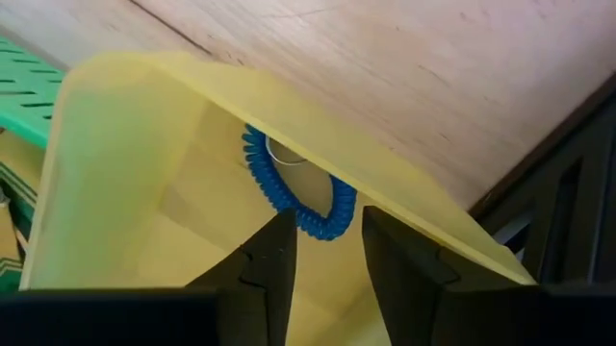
To get my fingers lined up with the yellow tray at x=145, y=193, which way and how far do I move sideways? Round it. With respect to the gripper tips, the lateral displacement of the yellow tray at x=145, y=193 is 0.09 m left.
how far ahead of the gripper tips is the yellow tray at x=145, y=193 along its axis
Round it. The forward offset of the yellow tray at x=145, y=193 from the gripper's fingertips along the tool axis is 0.04 m.
